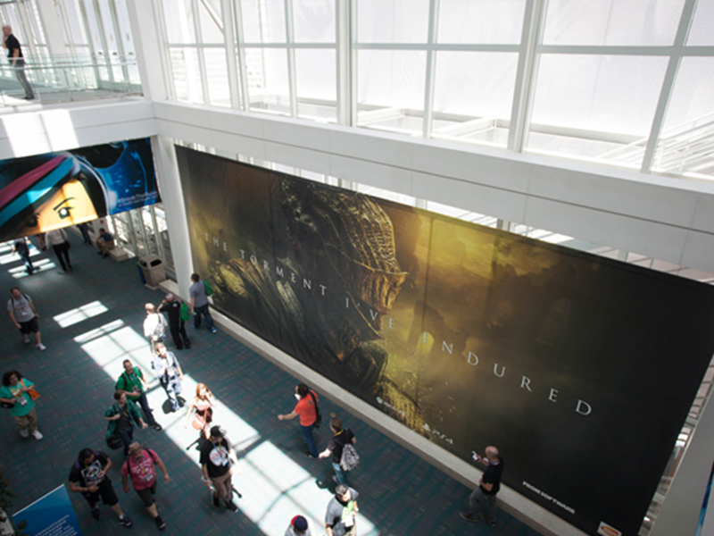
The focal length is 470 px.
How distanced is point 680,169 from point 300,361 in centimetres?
740

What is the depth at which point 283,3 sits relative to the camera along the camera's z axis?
7418mm

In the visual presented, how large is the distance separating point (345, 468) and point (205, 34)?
8.18 m

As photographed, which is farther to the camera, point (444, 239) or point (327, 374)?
point (327, 374)

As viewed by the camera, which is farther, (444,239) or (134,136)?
(134,136)

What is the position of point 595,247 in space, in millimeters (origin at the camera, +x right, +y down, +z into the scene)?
(2685, -226, 5254)

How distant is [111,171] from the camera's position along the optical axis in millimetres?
10297

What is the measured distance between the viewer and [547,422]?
20.1 feet

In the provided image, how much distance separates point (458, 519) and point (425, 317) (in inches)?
118

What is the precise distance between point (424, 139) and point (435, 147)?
1.16 feet

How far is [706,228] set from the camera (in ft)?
13.7

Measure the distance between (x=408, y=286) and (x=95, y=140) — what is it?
7.30 meters

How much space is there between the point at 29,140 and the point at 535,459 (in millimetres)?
10267

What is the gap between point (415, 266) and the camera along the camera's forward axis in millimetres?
6848

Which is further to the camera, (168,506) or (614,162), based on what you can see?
(168,506)

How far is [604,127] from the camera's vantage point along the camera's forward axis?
486cm

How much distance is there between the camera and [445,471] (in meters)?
7.62

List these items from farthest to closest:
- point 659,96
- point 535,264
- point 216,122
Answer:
1. point 216,122
2. point 535,264
3. point 659,96

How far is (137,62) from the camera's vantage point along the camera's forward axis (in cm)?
1001

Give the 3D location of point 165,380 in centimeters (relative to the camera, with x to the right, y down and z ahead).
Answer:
(-349, 204, 851)

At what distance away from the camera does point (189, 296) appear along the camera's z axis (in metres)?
11.8

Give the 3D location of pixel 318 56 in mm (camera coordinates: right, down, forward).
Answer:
(-605, -3287, 7273)

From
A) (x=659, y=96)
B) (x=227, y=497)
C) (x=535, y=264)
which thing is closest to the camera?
(x=659, y=96)
